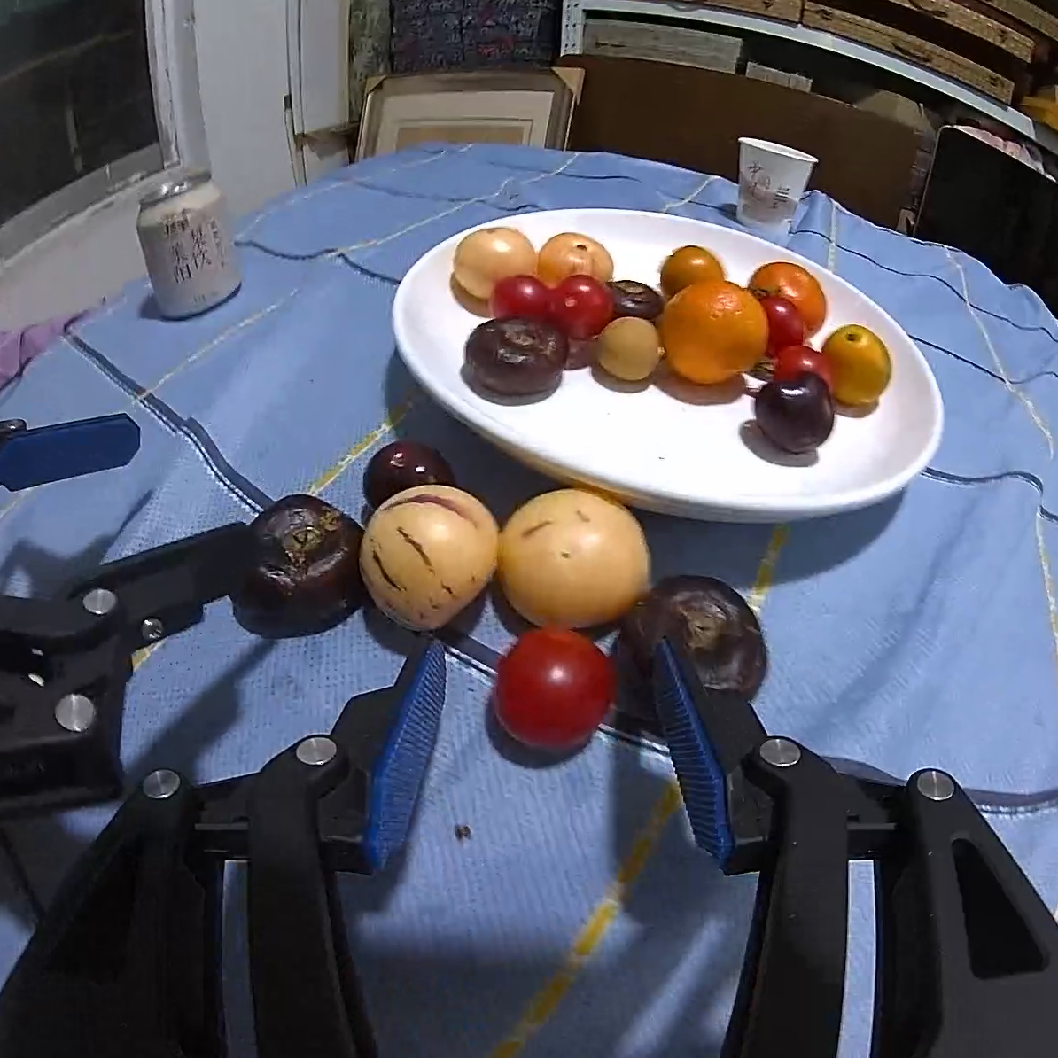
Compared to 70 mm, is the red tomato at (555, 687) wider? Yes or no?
No.
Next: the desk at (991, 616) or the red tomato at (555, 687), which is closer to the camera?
The red tomato.
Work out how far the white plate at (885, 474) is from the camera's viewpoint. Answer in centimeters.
Approx. 16.5 cm.
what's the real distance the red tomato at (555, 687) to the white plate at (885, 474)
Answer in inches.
Approx. 5.3 in.
